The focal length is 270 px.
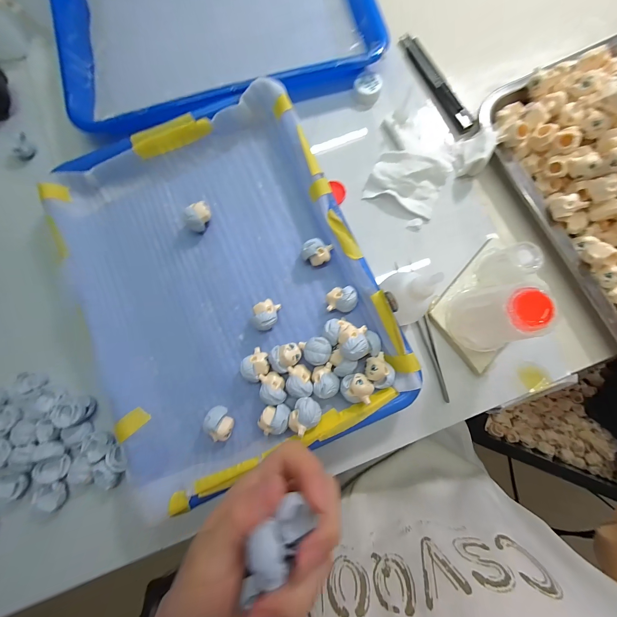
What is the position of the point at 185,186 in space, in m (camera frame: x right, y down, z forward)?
(-0.130, -0.129, 0.283)

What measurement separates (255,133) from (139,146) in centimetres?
11.5

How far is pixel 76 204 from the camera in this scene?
26.7cm

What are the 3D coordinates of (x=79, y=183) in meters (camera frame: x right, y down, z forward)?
(-0.228, -0.125, 0.267)

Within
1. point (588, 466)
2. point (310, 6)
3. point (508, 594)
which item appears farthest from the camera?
point (588, 466)

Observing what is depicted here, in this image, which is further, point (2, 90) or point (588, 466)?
point (588, 466)

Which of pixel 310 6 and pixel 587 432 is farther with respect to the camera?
pixel 587 432

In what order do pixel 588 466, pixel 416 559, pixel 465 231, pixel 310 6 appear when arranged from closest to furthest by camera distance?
pixel 416 559
pixel 465 231
pixel 310 6
pixel 588 466

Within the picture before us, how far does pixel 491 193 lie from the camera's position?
0.279 metres

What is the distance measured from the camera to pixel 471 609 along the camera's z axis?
0.166m

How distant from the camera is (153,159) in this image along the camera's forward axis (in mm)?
274

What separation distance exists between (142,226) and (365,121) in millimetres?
261

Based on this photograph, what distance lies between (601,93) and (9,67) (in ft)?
1.955

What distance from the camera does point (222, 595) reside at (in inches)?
4.93

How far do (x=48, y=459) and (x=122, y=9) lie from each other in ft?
1.585

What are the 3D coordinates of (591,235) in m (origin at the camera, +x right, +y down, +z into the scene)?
(0.264, -0.068, 0.250)

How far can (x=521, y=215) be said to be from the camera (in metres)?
0.273

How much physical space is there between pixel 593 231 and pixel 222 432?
381 millimetres

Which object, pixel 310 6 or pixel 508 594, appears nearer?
pixel 508 594

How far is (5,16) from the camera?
0.319 m

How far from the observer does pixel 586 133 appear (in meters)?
0.239

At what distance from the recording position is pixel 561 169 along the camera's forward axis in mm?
245

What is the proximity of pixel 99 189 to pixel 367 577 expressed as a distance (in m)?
0.423
